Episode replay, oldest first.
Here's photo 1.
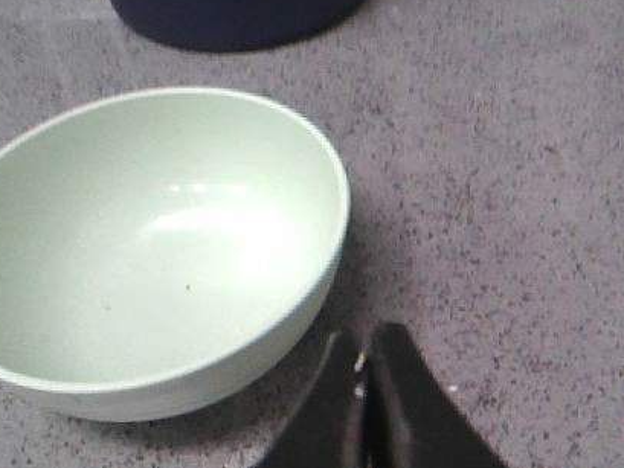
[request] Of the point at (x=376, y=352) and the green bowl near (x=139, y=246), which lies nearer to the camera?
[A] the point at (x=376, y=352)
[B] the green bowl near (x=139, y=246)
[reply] [A] the point at (x=376, y=352)
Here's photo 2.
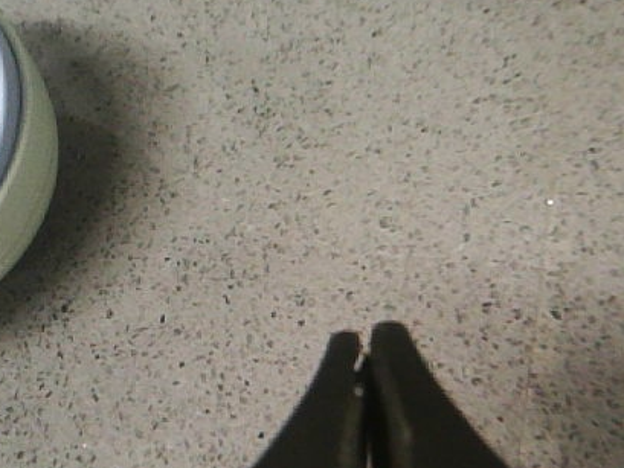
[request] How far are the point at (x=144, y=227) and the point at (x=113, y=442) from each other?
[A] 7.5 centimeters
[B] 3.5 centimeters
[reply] [A] 7.5 centimeters
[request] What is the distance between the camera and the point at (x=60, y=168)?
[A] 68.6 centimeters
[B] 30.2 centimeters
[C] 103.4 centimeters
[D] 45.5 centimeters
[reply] [B] 30.2 centimeters
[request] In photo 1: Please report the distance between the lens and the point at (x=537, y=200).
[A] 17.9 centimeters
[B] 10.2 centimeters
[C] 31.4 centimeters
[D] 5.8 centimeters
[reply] [C] 31.4 centimeters
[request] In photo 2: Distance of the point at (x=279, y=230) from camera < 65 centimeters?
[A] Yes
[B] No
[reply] [A] Yes
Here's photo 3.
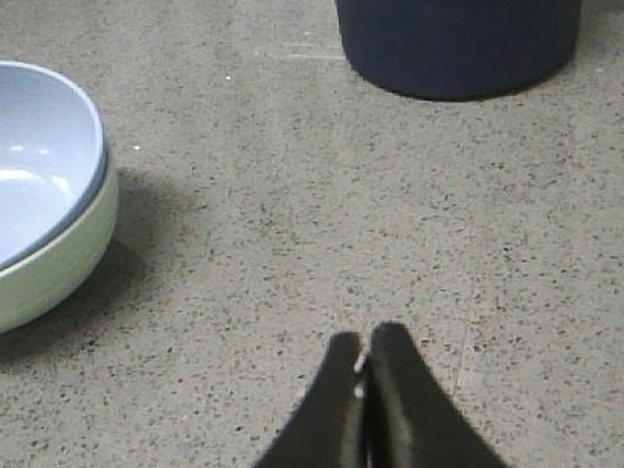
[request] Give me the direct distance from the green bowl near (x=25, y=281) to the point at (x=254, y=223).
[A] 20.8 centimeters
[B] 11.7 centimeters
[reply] [B] 11.7 centimeters
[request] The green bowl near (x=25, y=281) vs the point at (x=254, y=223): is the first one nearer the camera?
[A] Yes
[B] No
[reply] [A] Yes
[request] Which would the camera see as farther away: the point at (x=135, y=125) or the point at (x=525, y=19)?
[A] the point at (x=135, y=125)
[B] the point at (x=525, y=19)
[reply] [A] the point at (x=135, y=125)
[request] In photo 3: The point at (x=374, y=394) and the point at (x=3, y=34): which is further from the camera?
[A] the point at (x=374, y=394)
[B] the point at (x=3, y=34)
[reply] [B] the point at (x=3, y=34)
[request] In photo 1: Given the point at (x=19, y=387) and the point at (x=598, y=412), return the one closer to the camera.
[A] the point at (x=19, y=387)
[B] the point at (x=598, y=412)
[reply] [A] the point at (x=19, y=387)
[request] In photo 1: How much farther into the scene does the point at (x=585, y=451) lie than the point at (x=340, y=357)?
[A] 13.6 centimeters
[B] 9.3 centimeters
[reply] [A] 13.6 centimeters
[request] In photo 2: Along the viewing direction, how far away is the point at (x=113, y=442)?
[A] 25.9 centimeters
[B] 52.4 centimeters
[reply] [A] 25.9 centimeters
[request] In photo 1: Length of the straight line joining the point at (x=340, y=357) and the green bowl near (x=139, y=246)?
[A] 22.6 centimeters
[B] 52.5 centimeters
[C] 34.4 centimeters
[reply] [A] 22.6 centimeters
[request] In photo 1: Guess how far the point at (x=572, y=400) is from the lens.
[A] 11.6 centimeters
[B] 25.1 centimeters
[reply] [B] 25.1 centimeters
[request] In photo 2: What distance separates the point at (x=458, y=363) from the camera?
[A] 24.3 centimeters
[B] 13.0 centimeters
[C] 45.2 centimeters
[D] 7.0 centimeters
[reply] [A] 24.3 centimeters
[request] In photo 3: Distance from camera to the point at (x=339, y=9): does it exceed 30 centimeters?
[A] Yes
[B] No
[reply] [A] Yes
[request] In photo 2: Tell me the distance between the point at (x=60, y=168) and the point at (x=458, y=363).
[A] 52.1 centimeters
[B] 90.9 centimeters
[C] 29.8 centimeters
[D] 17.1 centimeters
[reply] [D] 17.1 centimeters
